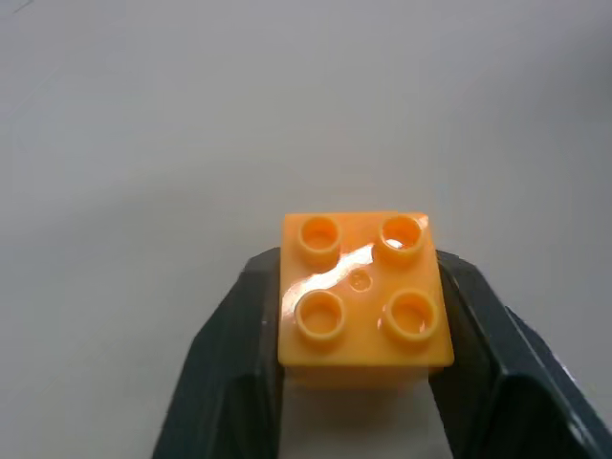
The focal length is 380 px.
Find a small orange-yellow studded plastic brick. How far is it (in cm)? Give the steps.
Pixel: (364, 322)
Edges: (280, 302), (443, 297)
Size in the image = sqrt((443 - 280)**2 + (302 - 297)**2) = 163 px
Physical size ~ 3.2 cm
Depth = focal length * physical size / size in the image = 380 * 3.2 / 163 = 7.5 cm
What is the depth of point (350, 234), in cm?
8.2
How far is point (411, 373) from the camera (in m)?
0.075
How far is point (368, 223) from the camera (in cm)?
8.3
